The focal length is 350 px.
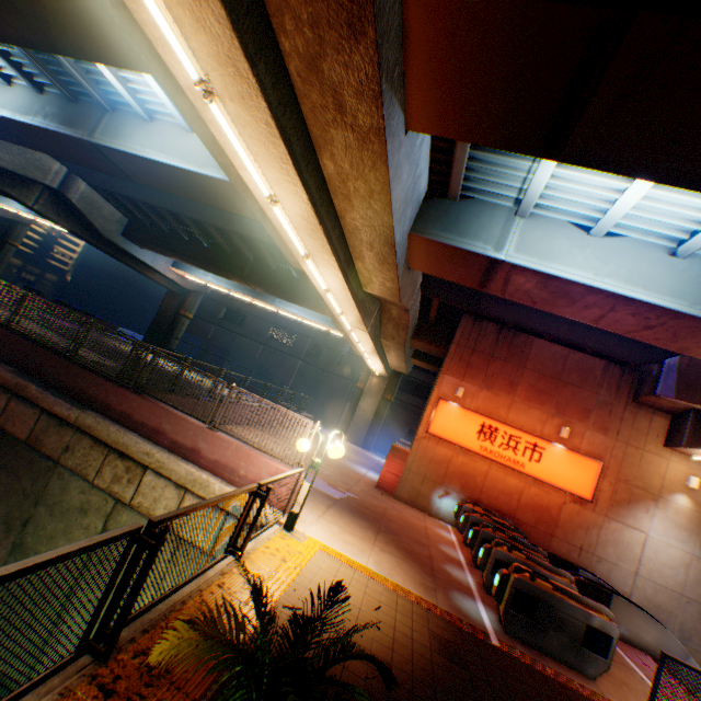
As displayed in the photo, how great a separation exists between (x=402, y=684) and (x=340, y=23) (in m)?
7.91

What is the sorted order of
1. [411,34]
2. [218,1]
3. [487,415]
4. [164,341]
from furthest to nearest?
[164,341] → [487,415] → [411,34] → [218,1]

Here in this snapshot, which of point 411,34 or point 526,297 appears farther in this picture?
point 526,297

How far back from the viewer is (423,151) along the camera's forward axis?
304 inches

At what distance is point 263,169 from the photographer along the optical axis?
21.1ft

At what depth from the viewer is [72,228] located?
23.5m

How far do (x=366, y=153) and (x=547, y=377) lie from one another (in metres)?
13.2

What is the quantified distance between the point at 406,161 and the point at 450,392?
36.0ft

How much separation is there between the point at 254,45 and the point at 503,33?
2994mm

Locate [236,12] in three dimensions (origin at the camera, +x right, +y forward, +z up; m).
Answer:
(-1.26, 3.85, 3.72)

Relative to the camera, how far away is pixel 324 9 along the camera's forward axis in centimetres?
393

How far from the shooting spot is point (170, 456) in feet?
27.7

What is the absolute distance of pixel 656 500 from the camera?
531 inches

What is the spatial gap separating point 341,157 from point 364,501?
10.6 meters

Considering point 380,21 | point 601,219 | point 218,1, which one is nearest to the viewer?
point 218,1

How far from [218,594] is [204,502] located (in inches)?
53.6

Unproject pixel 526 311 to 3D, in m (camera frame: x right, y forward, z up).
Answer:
(8.00, 15.95, 1.77)

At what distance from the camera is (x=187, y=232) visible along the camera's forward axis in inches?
941

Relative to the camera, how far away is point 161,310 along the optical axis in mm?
34906

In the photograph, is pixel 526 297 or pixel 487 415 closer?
pixel 526 297

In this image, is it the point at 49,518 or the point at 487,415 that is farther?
the point at 487,415

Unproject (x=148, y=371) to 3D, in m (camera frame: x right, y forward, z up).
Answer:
(-5.46, 9.47, -0.58)

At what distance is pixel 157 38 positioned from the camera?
4.49 m
